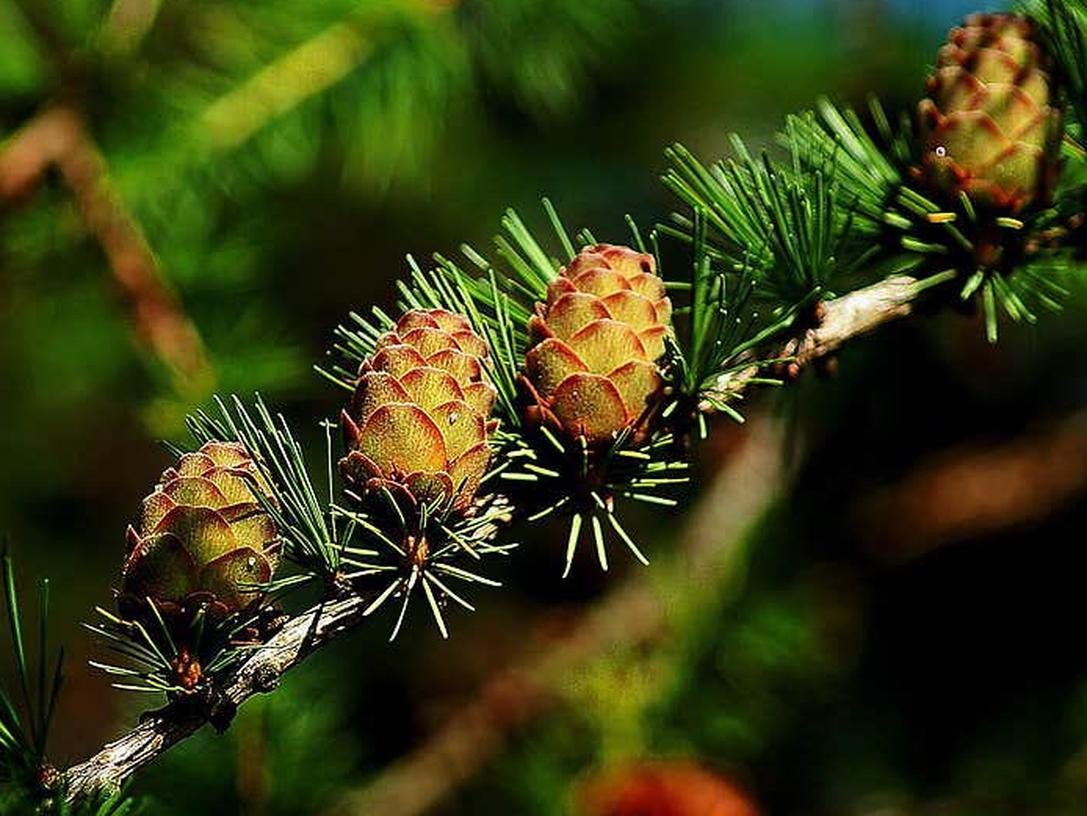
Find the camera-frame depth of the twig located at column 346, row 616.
around 23.2 cm
